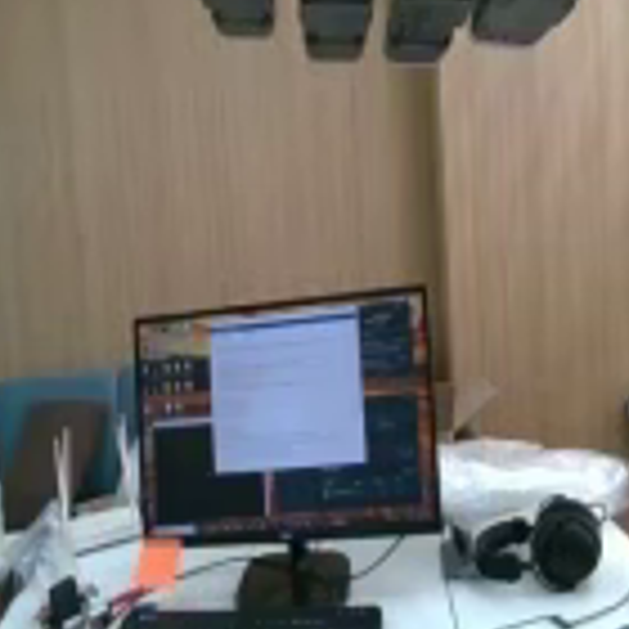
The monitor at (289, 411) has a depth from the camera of 1103 mm.
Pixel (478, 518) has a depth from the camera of 1149 mm.
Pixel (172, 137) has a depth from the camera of 2681 mm.
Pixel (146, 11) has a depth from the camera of 2633 mm.
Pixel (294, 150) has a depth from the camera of 2700 mm.
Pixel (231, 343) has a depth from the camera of 1122 mm.
